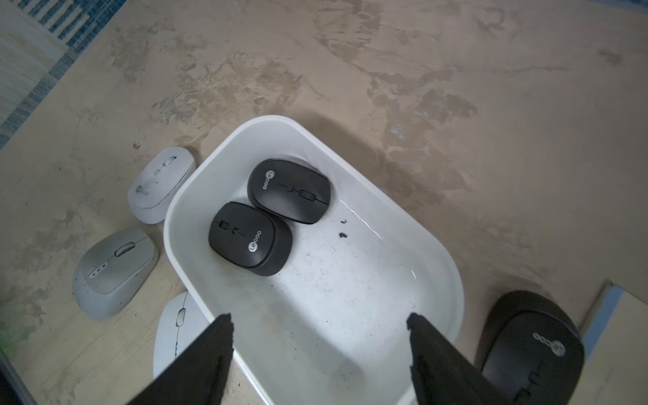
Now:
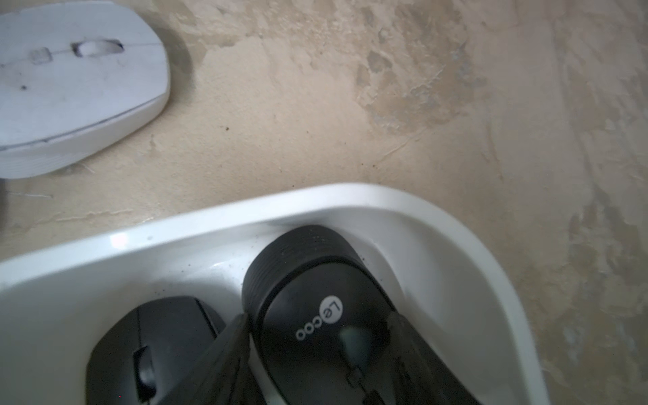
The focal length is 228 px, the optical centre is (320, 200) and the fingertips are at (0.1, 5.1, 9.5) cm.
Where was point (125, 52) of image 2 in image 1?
[177, 157]
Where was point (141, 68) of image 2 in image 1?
[184, 158]
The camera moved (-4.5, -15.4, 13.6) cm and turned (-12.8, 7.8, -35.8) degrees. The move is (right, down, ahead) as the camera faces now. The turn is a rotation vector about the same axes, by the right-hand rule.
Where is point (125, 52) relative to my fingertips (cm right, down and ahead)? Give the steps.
Same point in image 1: (177, 157)
Lens distortion: small
With the camera's turn undone = (177, 157) rotated by (12.8, -7.8, 35.8) degrees = (194, -10)
Shift in x = 194 - 125 = 69 px
Pixels from centre = 194 - 320 = -126 px
Depth = (focal length * move right - pixels from centre * move ahead) / shift = (228 * (-4.5) - (-126) * 13.6) / 69 = (-1026 - (-1713.6)) / 69 = 687.6 / 69 = 10.0 cm
Right of the camera ≈ -8.6 cm
Down from the camera ≈ -6.1 cm
Offset = (right, down, depth) - fingertips = (-8.6, -6.1, 10.0) - (0.1, 5.1, 9.5) = (-8.7, -11.2, 0.5) cm
Would the fingertips close on that exact spot? no
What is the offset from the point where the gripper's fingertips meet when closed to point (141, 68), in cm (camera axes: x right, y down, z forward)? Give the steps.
Same point in image 1: (184, 158)
Lens distortion: small
With the camera's turn undone = (184, 158) rotated by (12.8, -7.8, 35.8) degrees = (201, -2)
Shift in y = -2 - 68 = -70 px
Pixels from centre = -2 - 200 = -202 px
Depth = (focal length * move down - pixels from centre * move ahead) / shift = (228 * (-15.4) - (-202) * 13.6) / (-70) = (-3511.2 - (-2747.2)) / (-70) = -764 / (-70) = 10.9 cm
Right of the camera ≈ -8.6 cm
Down from the camera ≈ -5.9 cm
Offset = (right, down, depth) - fingertips = (-8.6, -5.9, 10.9) - (0.1, 5.1, 9.5) = (-8.7, -11.0, 1.4) cm
Would the fingertips close on that exact spot? no
